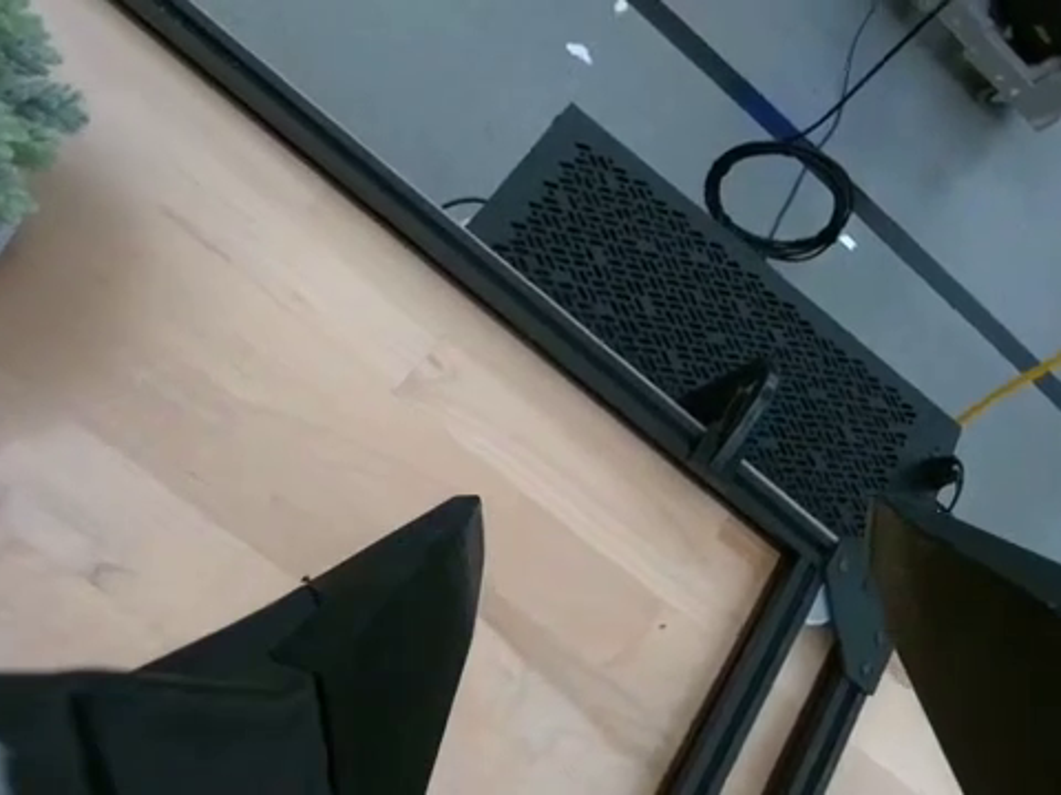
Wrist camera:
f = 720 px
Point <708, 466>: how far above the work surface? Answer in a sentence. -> Point <708, 466> is 0.023 m above the work surface.
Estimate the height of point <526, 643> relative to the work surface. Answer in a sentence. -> Point <526, 643> is 0.000 m above the work surface.
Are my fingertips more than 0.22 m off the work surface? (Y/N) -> Y.
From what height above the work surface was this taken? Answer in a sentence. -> The lens's height over the work surface is 0.371 m.
